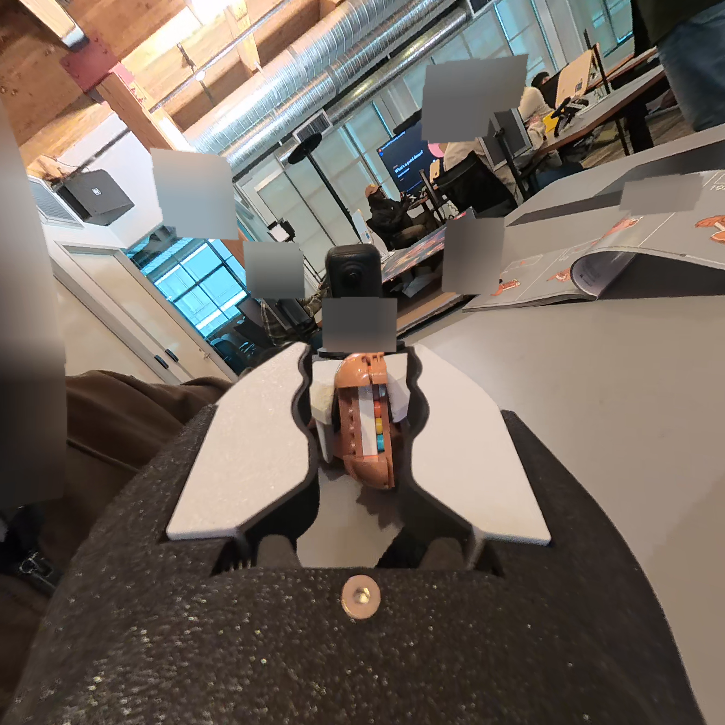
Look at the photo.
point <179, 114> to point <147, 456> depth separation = 3956 mm
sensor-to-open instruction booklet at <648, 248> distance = 262 mm
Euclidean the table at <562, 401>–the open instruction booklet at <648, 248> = 141 mm
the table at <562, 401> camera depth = 247 mm
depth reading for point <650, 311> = 269 mm
